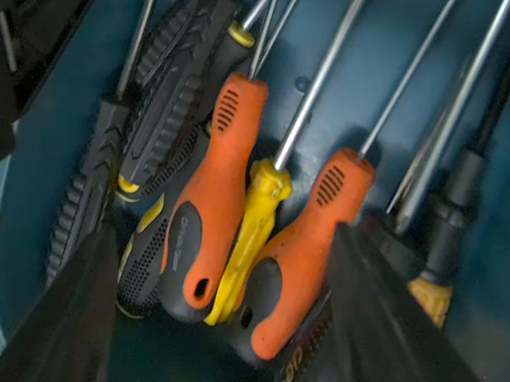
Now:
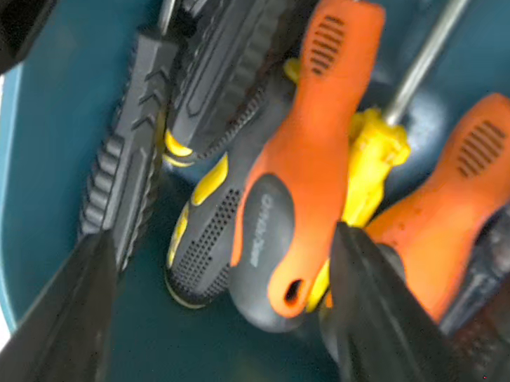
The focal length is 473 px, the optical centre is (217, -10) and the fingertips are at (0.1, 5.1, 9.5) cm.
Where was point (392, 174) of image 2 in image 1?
[281, 207]
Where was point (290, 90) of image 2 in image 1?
[207, 144]
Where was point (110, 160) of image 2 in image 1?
[75, 193]
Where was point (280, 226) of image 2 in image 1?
[193, 239]
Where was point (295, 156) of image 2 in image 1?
[204, 189]
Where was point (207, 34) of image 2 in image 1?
[148, 101]
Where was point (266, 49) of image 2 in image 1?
[185, 113]
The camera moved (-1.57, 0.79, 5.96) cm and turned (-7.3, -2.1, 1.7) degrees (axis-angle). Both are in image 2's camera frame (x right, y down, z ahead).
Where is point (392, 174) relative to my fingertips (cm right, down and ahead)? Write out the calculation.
In image 1: (281, 207)
Lens distortion: small
Without the rotation = (281, 207) rotated by (7.3, 2.1, -1.7) degrees = (301, 137)
Parallax in x = 301 − 392 = -91 px
Pixels from centre = 301 − 217 = 84 px
Depth = (focal length × move right − pixels from centre × move ahead) ÷ parallax = (473 × (-1.57) − 84 × 5.96) ÷ (-91) = (-742.61 − 500.64) ÷ (-91) = -1243.25 ÷ (-91) = 13.7 cm
Right of the camera ≈ 5.1 cm
Down from the camera ≈ 5.0 cm
Offset = (right, down, depth) − fingertips = (5.1, 5.0, 13.7) − (0.1, 5.1, 9.5) = (5.0, -0.1, 4.2) cm
Between the fingers? no
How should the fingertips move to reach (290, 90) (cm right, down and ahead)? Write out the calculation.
In image 1: (207, 144)
Lens distortion: small
Without the rotation = (207, 144) rotated by (7.3, 2.1, -1.7) degrees = (228, 80)
Parallax in x = 228 − 290 = -62 px
Pixels from centre = 228 − 217 = 11 px
Depth = (focal length × move right − pixels from centre × move ahead) ÷ parallax = (473 × (-1.57) − 11 × 5.96) ÷ (-62) = (-742.61 − 65.56) ÷ (-62) = -808.17 ÷ (-62) = 13.0 cm
Right of the camera = (x − centre x) × depth ÷ focal length = (290 − 217) × 13.0 ÷ 473 = 2.0 cm
Down from the camera = (y − centre y) × depth ÷ focal length = (90 − (-10)) × 13.0 ÷ 473 = 2.7 cm
Offset = (right, down, depth) − fingertips = (2.0, 2.7, 13.0) − (0.1, 5.1, 9.5) = (1.9, -2.4, 3.5) cm
Between the fingers? no
